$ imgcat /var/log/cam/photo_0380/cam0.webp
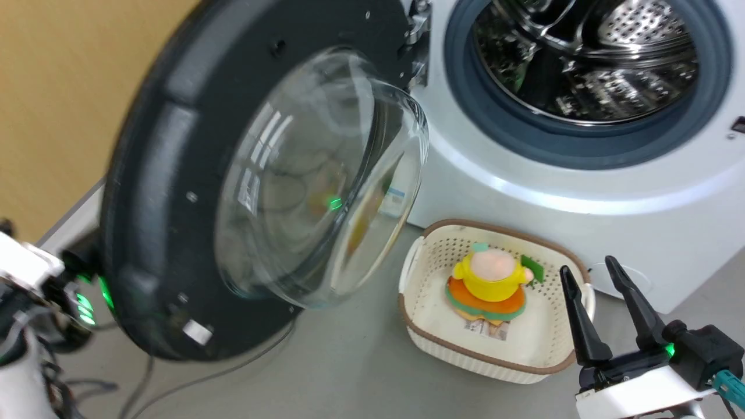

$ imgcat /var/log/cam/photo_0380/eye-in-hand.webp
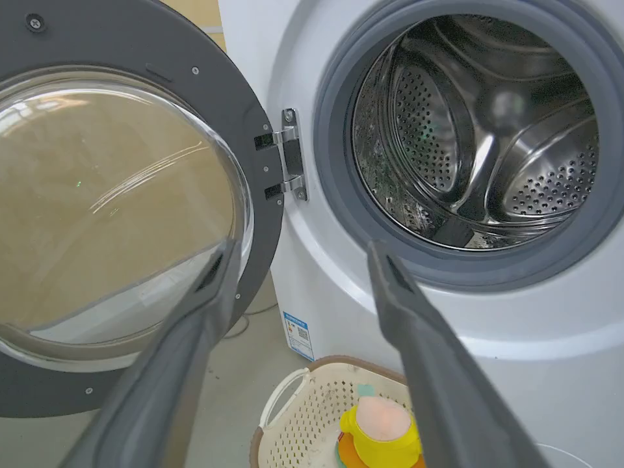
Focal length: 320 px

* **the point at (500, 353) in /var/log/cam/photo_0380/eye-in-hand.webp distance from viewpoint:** 392 mm
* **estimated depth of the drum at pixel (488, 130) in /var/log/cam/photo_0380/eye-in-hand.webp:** 647 mm
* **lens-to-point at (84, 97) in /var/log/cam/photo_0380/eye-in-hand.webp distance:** 319 mm
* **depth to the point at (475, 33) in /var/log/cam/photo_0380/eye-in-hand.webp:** 575 mm
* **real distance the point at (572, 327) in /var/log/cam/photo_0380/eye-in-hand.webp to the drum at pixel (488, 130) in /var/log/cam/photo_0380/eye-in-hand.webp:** 442 mm
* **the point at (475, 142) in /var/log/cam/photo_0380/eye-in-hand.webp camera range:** 671 mm
